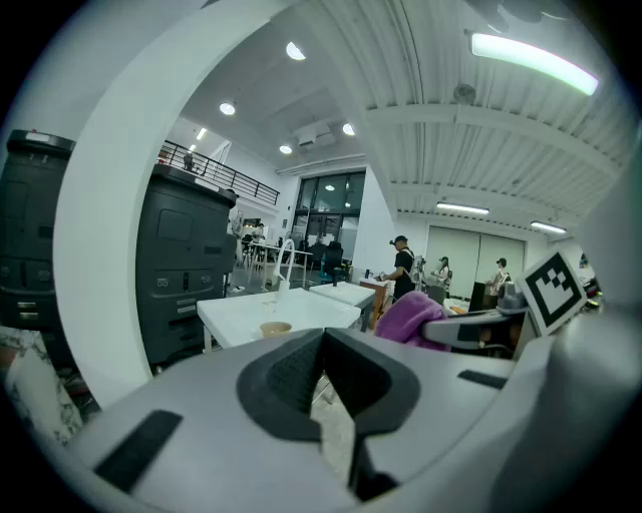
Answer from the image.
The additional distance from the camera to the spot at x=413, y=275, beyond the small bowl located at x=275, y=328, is 1.41 m.
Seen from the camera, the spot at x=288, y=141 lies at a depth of 4.45 m.
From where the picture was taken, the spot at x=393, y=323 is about 0.19 m away.
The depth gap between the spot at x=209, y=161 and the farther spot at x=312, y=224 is 2.08 m.
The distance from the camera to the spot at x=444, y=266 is 3.41 m.
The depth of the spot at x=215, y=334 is 0.38 m.
